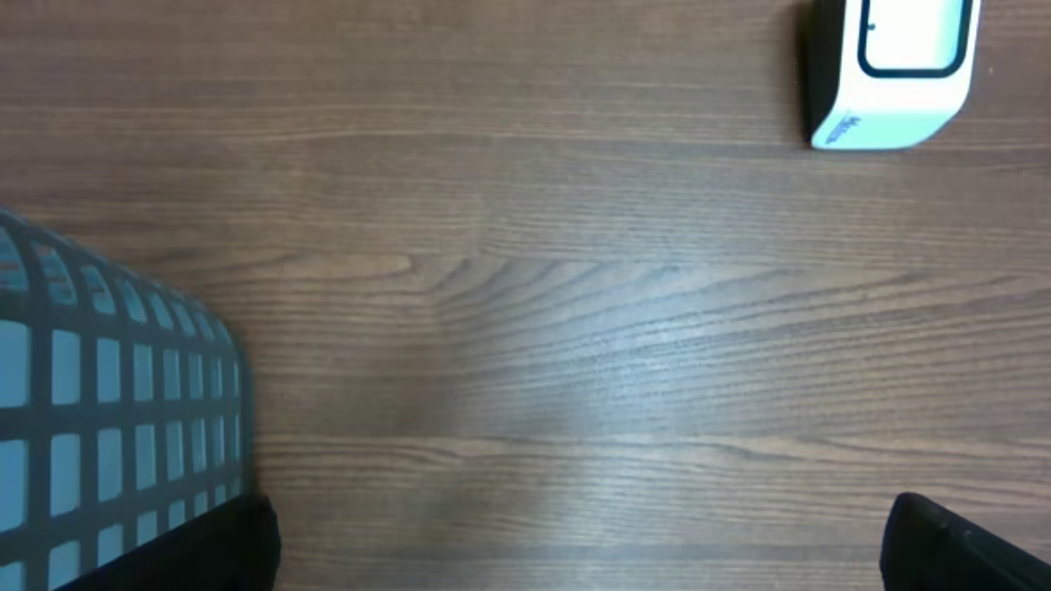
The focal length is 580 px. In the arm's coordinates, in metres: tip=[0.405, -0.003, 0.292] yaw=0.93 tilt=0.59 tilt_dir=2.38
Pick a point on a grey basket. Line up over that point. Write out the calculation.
Grey basket: pixel (125, 371)
Where the gripper would land: (533, 429)
Error right in the image ≈ -0.169 m
Error up in the image ≈ 0.029 m
Image right, in the arm's axes = (cos(yaw), sin(yaw)) = (cos(0.93), sin(0.93)) = (0.598, 0.802)
Image up, in the arm's axes = (-sin(yaw), cos(yaw)) = (-0.802, 0.598)
Move = error right × image right + error up × image up = -0.169 × (0.598, 0.802) + 0.029 × (-0.802, 0.598) = (-0.124, -0.118) m
New position = tip + move = (0.405, -0.003) + (-0.124, -0.118) = (0.281, -0.121) m
Length of the move = √((-0.124)² + (-0.118)²) = 0.171 m
Lined up already (within 0.02 m)? 0.171 ≥ 0.02, so no
